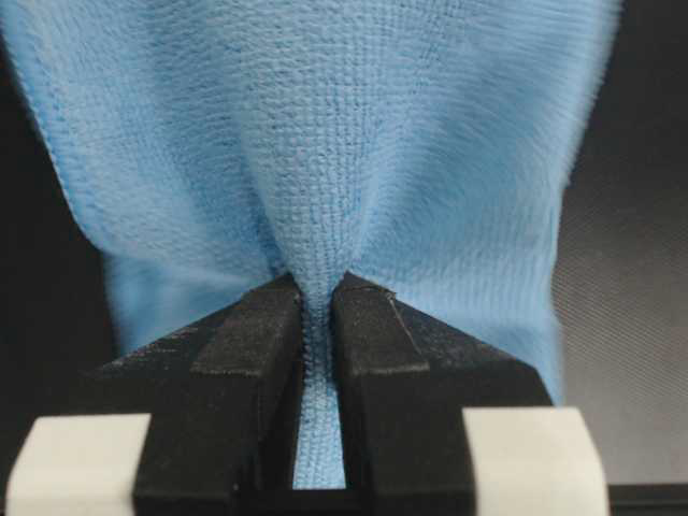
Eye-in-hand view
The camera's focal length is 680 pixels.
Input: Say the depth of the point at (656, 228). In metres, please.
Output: 0.184 m.
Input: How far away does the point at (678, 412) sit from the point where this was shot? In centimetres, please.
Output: 19.7 cm.
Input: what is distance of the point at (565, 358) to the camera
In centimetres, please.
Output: 19.4 cm.
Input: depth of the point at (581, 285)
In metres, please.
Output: 0.188 m.
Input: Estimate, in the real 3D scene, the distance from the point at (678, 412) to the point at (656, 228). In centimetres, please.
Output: 5.6 cm.
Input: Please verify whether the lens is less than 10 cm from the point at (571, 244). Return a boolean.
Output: False
